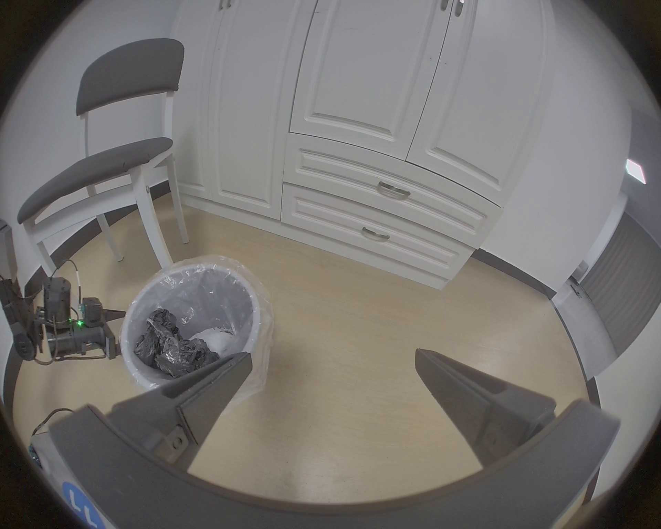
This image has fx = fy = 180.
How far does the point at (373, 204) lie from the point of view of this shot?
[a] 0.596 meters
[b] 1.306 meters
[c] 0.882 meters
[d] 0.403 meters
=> [a] 0.596 meters
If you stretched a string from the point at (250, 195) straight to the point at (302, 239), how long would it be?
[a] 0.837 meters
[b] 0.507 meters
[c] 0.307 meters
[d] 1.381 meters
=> [c] 0.307 meters
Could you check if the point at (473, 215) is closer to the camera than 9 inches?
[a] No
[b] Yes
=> [a] No
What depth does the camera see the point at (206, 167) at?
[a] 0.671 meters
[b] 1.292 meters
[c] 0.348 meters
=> [a] 0.671 meters
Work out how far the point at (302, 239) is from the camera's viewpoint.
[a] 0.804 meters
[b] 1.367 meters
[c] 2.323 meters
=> [a] 0.804 meters
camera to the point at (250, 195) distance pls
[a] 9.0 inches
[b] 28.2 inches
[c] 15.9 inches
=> [b] 28.2 inches
